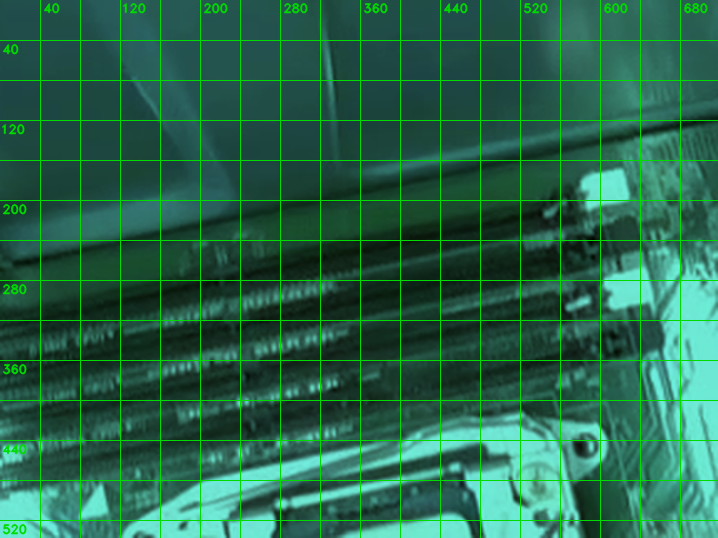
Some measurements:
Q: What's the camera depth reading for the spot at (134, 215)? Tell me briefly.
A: Close to 20.7 cm.
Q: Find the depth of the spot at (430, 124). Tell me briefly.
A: About 18.6 cm from the camera.
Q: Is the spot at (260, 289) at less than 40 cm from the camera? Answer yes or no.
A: Yes
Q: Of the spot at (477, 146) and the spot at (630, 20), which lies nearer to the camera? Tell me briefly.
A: That's the spot at (630, 20).
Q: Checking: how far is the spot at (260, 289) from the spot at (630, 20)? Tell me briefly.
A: My estimate is 9.3 cm.
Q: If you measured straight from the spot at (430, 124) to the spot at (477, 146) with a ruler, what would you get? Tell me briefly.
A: Around 2.2 cm.
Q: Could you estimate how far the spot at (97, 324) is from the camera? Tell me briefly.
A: 20.7 cm.
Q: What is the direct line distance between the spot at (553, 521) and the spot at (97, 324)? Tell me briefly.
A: Close to 10.3 cm.
